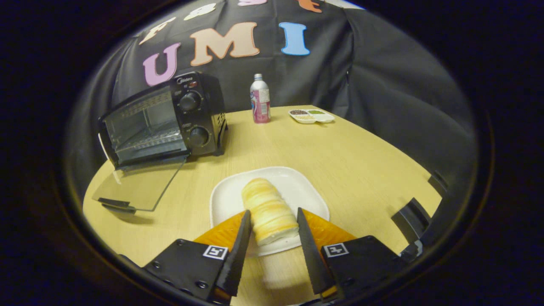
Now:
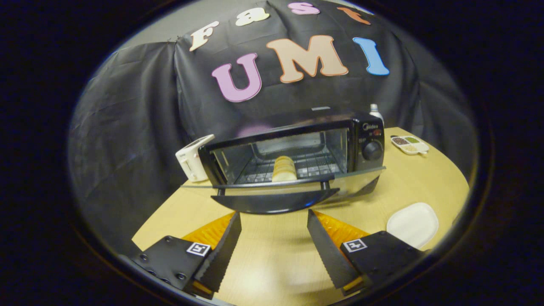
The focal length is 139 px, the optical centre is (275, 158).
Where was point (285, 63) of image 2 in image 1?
[199, 49]
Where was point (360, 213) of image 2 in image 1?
[200, 174]
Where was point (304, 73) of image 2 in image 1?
[213, 56]
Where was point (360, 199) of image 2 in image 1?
[207, 160]
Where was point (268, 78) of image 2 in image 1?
[183, 63]
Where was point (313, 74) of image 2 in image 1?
[221, 56]
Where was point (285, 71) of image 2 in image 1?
[197, 55]
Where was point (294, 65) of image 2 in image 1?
[206, 50]
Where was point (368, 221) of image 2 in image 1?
[202, 182]
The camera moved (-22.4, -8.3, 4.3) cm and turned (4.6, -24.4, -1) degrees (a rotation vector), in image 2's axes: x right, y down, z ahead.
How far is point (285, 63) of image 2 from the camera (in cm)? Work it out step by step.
Same point in image 1: (199, 49)
Lens distortion: too large to triangulate
Depth by eye ≈ 53.2 cm
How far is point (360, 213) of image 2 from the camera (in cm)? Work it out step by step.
Same point in image 1: (200, 174)
Lens distortion: too large to triangulate
Depth by eye ≈ 24.1 cm
